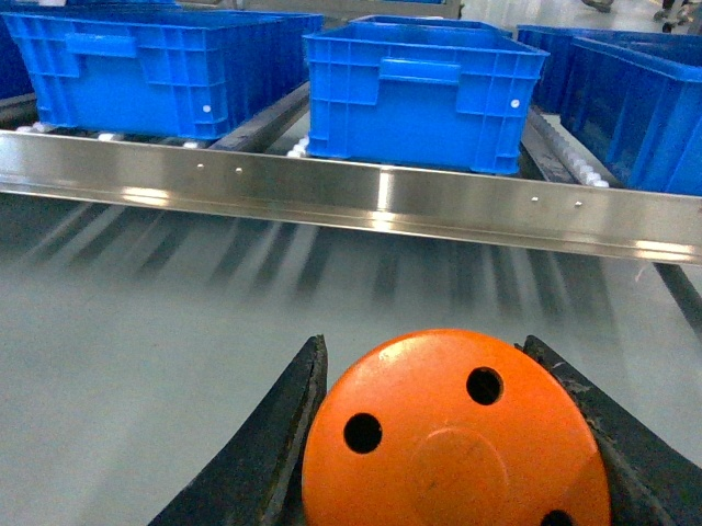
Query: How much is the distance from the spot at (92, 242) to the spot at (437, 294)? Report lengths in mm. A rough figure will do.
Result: about 784 mm
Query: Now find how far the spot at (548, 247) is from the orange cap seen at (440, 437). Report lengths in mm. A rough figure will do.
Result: about 626 mm
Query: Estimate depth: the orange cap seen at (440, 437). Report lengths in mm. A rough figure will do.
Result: about 67 mm
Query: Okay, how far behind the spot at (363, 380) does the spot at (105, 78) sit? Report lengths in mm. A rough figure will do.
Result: about 602 mm
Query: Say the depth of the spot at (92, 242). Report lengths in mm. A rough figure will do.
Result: about 1001 mm
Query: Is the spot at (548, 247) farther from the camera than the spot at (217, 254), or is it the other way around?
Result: the spot at (217, 254)
